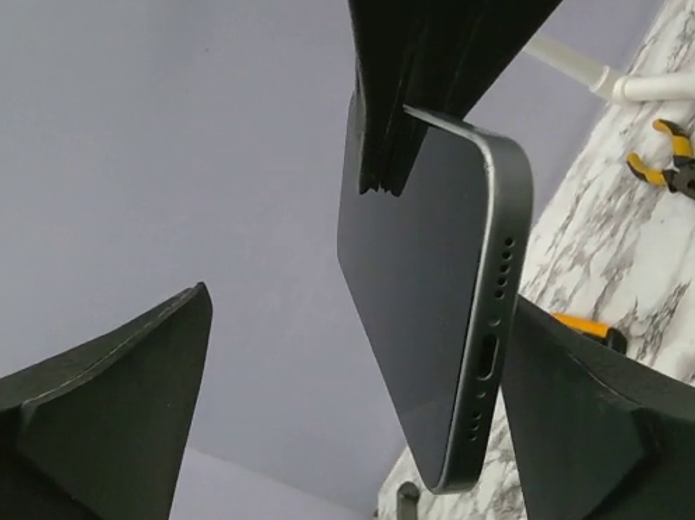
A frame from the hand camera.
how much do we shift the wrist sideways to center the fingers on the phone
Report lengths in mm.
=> Roughly 19 mm to the right for the phone.
